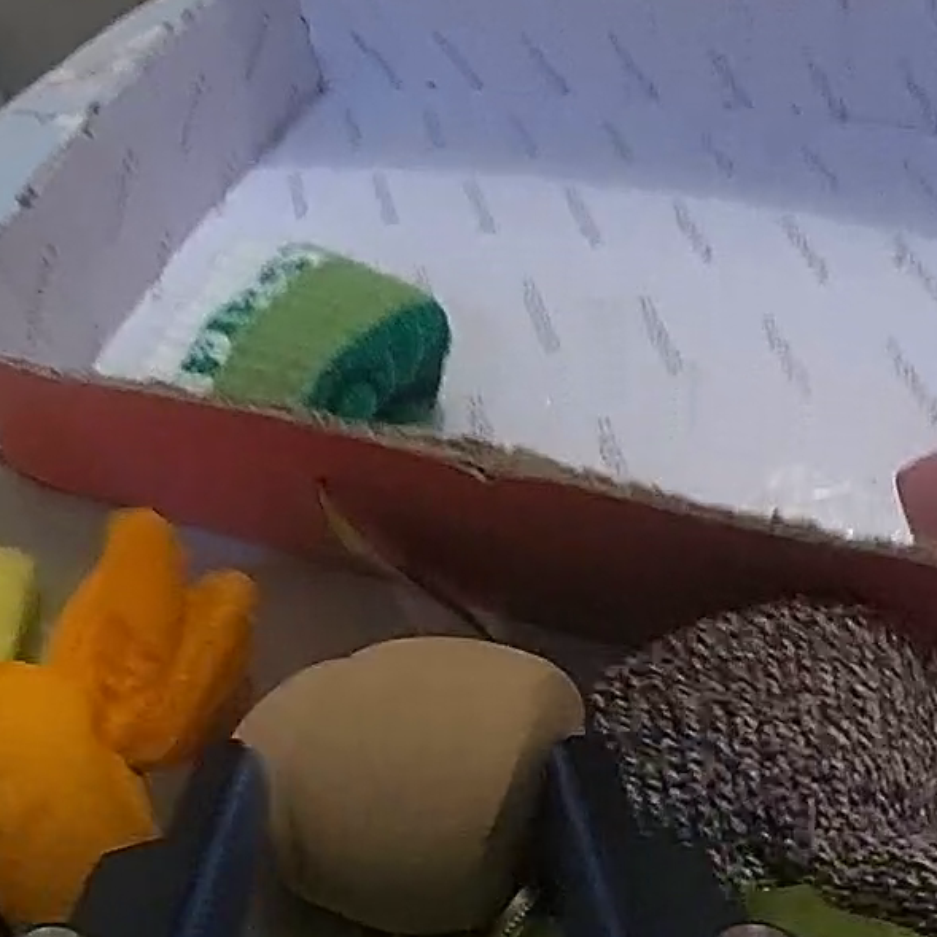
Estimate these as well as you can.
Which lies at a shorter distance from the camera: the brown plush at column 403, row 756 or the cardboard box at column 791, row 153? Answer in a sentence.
The brown plush is nearer the lens.
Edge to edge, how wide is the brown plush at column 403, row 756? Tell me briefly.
3.4 cm
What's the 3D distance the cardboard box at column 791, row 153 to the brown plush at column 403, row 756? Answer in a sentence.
The distance is about 19.4 cm.
